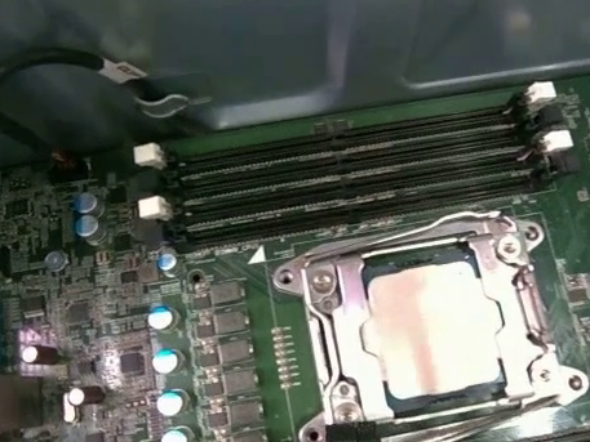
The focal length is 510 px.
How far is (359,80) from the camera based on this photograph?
0.192m

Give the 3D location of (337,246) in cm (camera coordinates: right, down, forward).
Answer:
(1.6, 1.0, 18.8)

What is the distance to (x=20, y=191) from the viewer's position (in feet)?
0.658

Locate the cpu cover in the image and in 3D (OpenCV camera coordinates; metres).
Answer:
[345, 333], at (0.017, 0.039, 0.175)

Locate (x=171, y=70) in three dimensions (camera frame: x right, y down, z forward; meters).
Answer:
(-0.041, -0.050, 0.173)

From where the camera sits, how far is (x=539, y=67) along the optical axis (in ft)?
0.665

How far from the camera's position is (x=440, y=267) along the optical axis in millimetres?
178

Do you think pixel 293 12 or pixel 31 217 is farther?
pixel 31 217

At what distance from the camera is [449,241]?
0.185m

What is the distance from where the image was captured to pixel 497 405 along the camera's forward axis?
0.551ft

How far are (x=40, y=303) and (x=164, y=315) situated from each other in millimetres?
48

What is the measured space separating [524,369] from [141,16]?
164 millimetres

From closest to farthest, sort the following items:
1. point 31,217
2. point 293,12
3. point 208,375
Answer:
point 293,12 → point 208,375 → point 31,217

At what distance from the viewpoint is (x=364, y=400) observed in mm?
168

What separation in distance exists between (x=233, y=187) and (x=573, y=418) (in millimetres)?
147

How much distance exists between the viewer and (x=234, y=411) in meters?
0.167

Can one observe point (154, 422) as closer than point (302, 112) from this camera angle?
Yes

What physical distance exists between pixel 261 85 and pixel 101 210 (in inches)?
2.98
